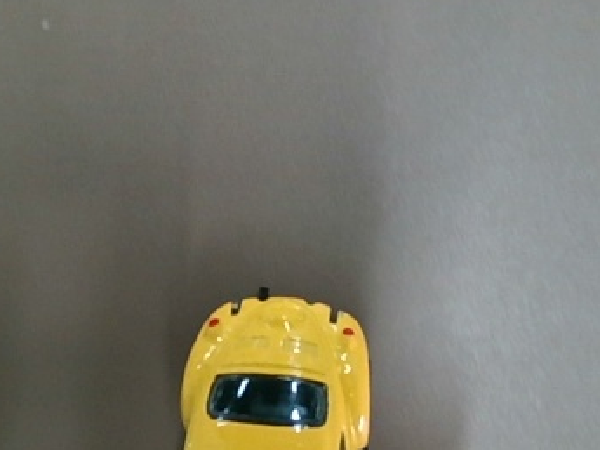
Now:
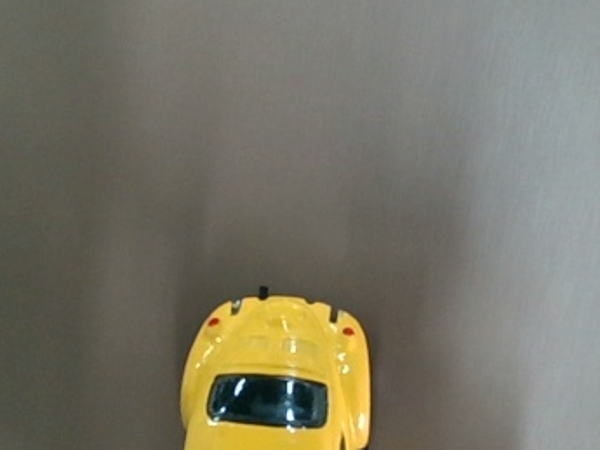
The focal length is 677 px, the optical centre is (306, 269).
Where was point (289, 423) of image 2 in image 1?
moved
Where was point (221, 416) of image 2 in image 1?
moved
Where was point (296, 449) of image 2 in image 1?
moved
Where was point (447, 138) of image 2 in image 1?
out of view
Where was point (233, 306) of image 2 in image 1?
moved
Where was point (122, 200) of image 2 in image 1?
out of view
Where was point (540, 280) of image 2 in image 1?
out of view
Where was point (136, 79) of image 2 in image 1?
out of view
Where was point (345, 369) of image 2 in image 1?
moved
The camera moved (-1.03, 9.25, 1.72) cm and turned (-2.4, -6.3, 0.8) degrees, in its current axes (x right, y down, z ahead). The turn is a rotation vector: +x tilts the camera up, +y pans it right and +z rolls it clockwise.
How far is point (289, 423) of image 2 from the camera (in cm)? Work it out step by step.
Same point in image 1: it moved, so can't triangulate
Estimated depth ≈ 14.2 cm
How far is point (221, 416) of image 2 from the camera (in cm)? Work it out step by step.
Same point in image 1: it moved, so can't triangulate
Estimated depth ≈ 14.2 cm
